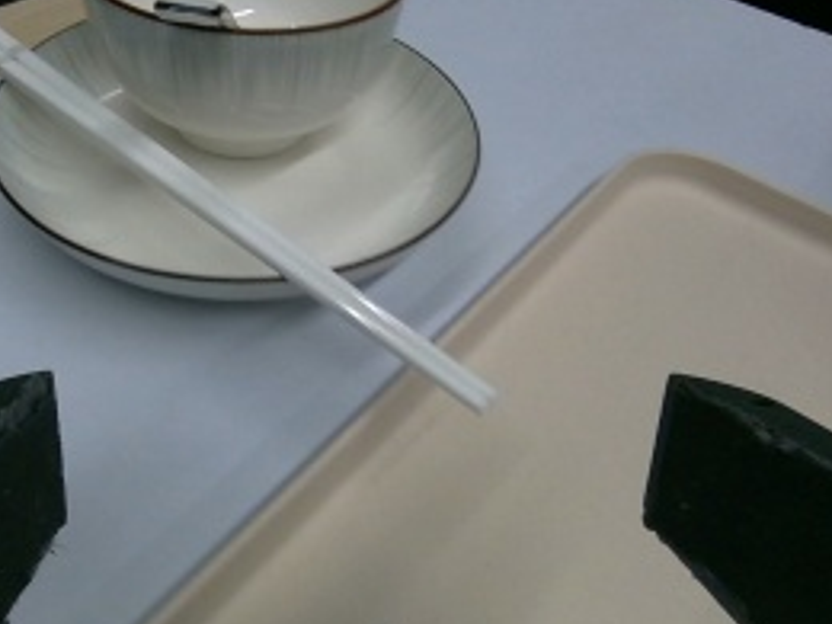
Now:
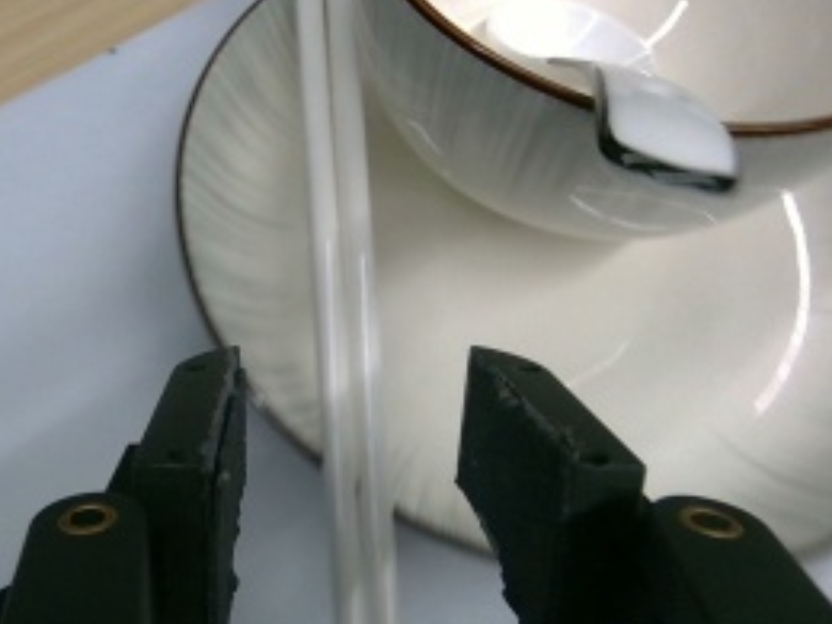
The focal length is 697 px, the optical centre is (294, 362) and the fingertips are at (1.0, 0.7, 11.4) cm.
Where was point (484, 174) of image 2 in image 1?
[166, 98]
